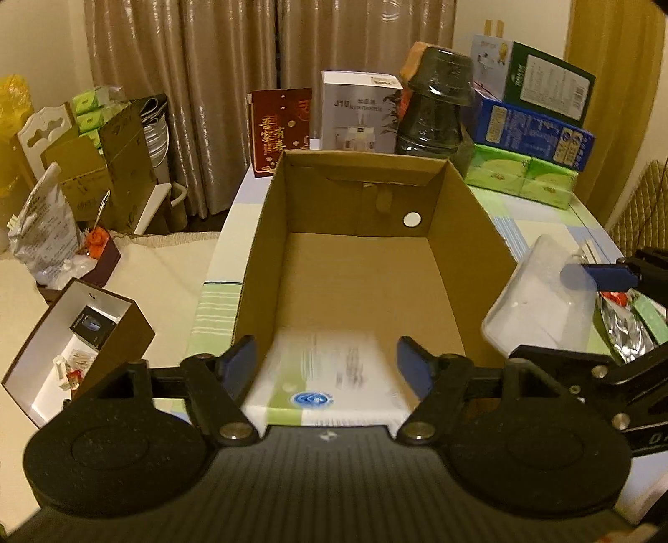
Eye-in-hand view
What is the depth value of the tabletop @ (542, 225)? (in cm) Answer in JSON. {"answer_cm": 49.8}
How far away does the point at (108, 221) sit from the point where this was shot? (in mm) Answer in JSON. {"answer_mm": 853}
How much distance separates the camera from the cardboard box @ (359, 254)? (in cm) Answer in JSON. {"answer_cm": 41.7}
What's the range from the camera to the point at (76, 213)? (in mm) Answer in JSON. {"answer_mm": 792}
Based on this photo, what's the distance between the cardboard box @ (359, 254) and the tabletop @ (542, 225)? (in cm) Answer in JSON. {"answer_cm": 38.8}
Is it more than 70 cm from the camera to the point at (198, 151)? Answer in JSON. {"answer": true}
